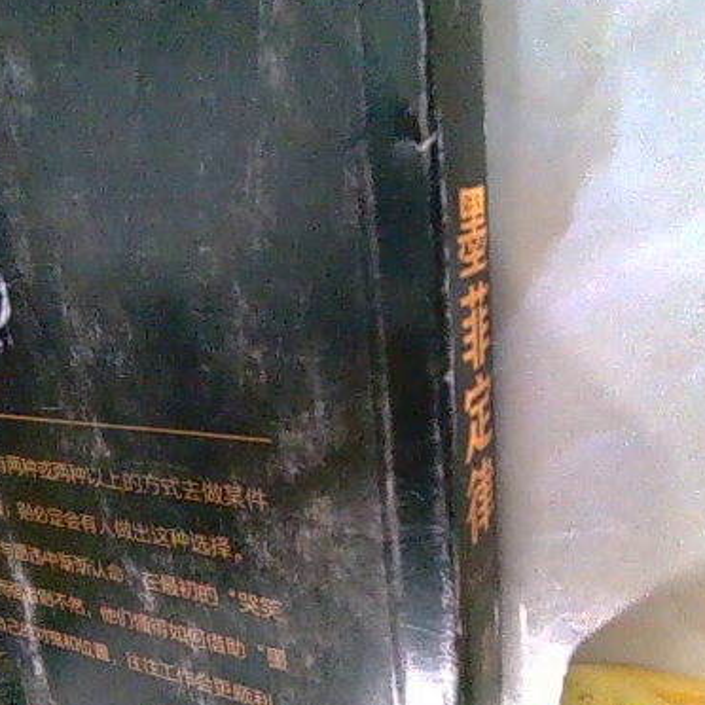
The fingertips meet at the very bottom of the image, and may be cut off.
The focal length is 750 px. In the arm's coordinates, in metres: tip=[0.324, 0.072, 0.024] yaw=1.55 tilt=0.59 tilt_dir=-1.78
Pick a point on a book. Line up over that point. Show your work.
Book: pixel (224, 565)
Spot straight below the gripper: (295, 689)
Offset right in the picture: about -0.008 m
Offset up in the picture: about 0.017 m
Picture right, in the arm's axes = (cos(yaw), sin(yaw)) = (cos(1.55), sin(1.55)) = (0.021, 1.000)
Picture up, in the arm's axes = (-sin(yaw), cos(yaw)) = (-1.000, 0.021)
Move = offset right * picture right + offset up * picture up = -0.008 * (0.021, 1.000) + 0.017 * (-1.000, 0.021) = (-0.017, -0.008) m
New position = tip + move = (0.324, 0.072) + (-0.017, -0.008) = (0.307, 0.064) m
Length of the move = sqrt((-0.017)^2 + (-0.008)^2) = 0.019 m
Lined up before moving (within 0.02 m)? 0.019 < 0.02, so yes
